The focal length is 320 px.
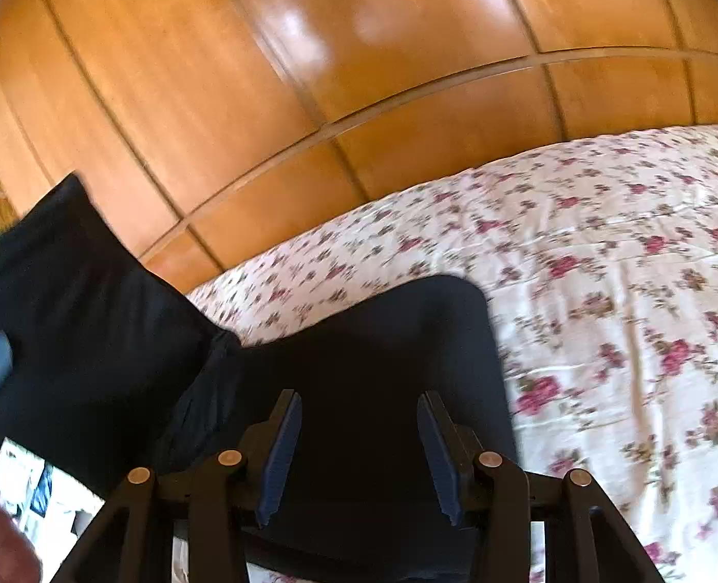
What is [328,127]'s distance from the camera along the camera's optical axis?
48.1 centimetres

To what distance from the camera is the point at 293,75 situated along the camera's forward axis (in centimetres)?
42.2

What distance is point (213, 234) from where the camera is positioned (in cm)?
64.9

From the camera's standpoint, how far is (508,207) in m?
0.323

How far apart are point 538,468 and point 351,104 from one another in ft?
1.722

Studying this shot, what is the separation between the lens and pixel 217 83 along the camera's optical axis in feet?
1.408

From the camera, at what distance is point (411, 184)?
1.731 feet

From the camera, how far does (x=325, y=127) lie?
18.97 inches

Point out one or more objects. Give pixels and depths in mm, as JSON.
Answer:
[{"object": "wooden panelled wardrobe", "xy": [359, 84], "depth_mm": 427}, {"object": "floral bedspread", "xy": [616, 290], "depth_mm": 175}]

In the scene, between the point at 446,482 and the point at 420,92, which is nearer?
the point at 446,482

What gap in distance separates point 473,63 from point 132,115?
25.76 inches

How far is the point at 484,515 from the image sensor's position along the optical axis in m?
0.057

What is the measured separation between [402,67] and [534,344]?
0.445 m

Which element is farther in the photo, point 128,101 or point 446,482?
point 128,101

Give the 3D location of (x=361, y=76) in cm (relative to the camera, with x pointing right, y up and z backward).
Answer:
(0.4, 34.4, -41.8)

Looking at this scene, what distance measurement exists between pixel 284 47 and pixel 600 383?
577 millimetres

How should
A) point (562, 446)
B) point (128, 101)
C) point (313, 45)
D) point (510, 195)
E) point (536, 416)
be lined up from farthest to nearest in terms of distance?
point (128, 101)
point (313, 45)
point (510, 195)
point (536, 416)
point (562, 446)

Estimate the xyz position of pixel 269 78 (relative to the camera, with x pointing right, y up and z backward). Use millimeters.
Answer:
(-147, 361, -427)
